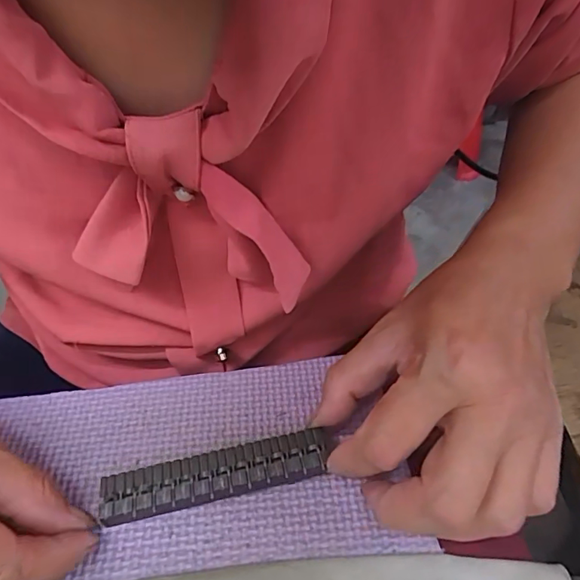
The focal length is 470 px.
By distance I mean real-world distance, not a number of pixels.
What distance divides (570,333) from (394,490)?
0.131 metres

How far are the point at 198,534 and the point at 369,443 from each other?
0.281 ft

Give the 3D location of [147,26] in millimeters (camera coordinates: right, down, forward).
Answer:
(-55, -102, 182)

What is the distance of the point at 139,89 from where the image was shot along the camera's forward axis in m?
0.197

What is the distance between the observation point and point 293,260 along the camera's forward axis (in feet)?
0.747

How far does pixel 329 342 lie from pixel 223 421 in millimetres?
92

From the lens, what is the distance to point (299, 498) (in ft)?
0.668

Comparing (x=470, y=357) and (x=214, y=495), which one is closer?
(x=470, y=357)

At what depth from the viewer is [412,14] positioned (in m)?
0.182

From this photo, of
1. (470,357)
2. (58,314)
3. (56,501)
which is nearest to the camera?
(470,357)

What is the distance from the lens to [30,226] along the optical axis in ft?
0.786

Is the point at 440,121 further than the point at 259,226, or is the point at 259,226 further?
the point at 440,121

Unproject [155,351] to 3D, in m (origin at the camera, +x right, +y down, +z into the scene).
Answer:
(-0.082, 0.037, 0.283)

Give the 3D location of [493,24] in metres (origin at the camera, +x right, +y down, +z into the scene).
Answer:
(0.088, -0.115, 0.203)

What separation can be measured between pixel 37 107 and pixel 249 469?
169mm

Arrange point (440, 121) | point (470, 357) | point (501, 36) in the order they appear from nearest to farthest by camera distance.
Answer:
point (470, 357)
point (501, 36)
point (440, 121)

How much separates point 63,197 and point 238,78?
10.9cm

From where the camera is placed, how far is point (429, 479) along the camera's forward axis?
155mm

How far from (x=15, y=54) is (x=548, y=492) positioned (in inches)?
9.72

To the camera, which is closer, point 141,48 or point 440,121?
point 141,48

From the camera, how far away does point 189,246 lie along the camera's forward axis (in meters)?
0.241

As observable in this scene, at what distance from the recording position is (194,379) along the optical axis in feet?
0.931

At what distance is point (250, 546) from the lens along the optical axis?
0.190 meters
